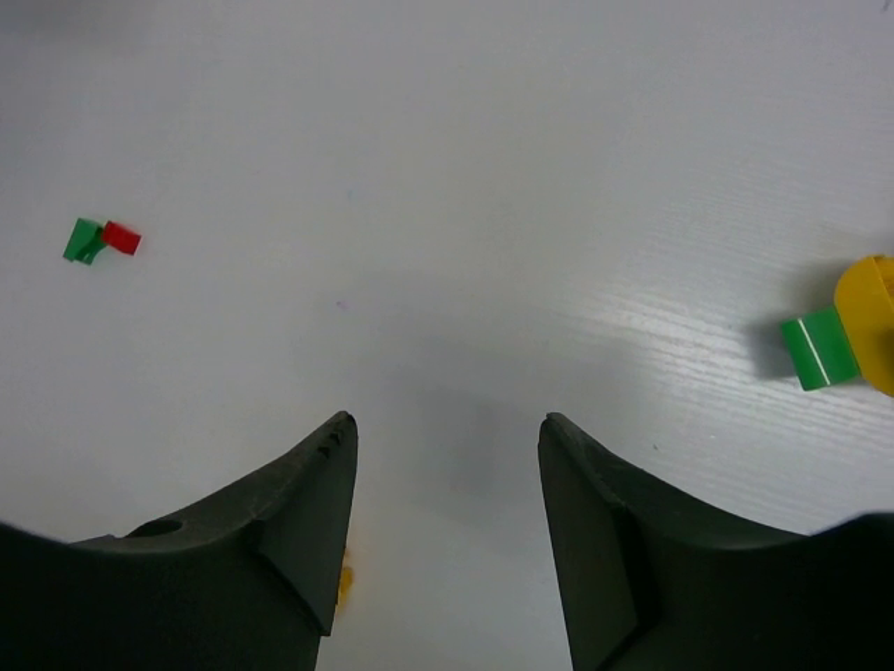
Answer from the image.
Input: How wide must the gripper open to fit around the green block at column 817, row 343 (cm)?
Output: ~2.3 centimeters.
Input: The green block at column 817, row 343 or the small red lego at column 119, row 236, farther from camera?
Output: The small red lego.
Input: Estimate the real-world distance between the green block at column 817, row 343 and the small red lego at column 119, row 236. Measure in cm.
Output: ~42.5 centimeters.
